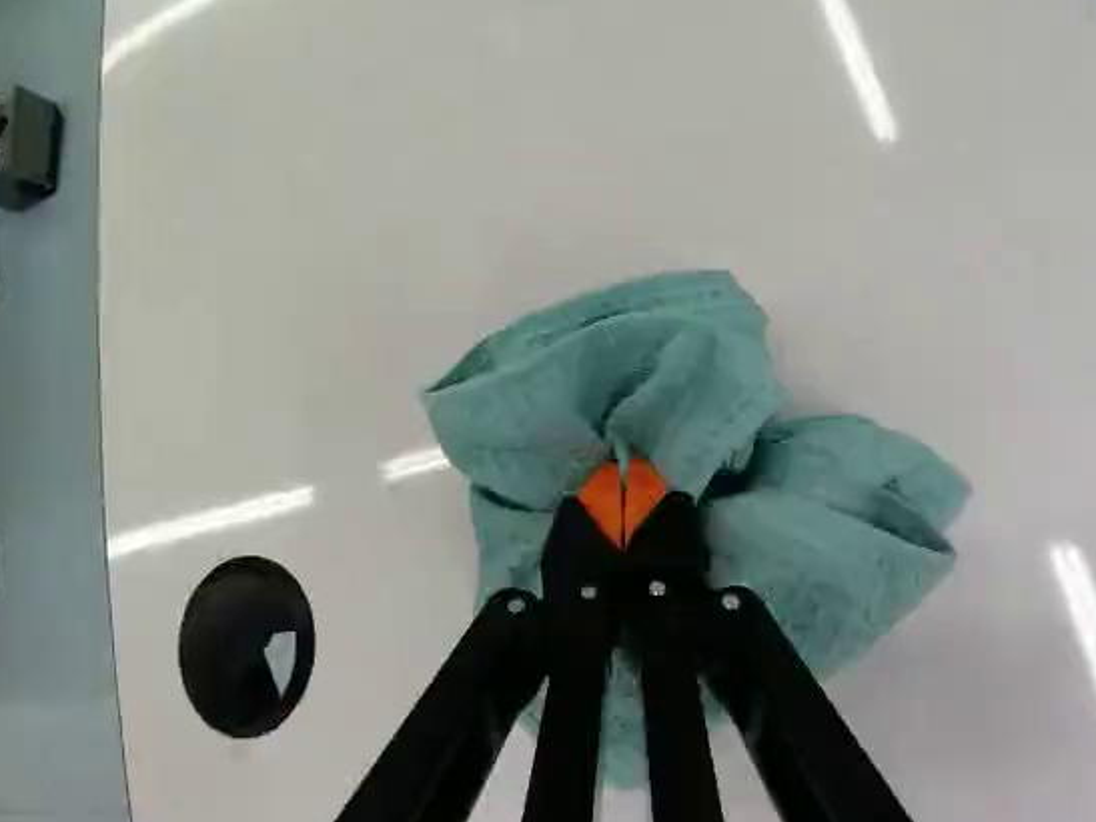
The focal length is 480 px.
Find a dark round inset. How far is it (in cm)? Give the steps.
Position in the image: (245, 646)
Edge pixels: (247, 556), (247, 736)
Span in the image = 736 - 556 = 180 px
Real span: about 8.7 cm
Distance from the camera = focal length * real span / span in the image = 480 * 8.7 / 180 = 23.2 cm
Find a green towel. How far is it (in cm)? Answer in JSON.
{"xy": [652, 369], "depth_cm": 17.3}
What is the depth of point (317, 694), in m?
0.23
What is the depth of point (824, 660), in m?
0.17
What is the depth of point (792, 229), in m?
0.22
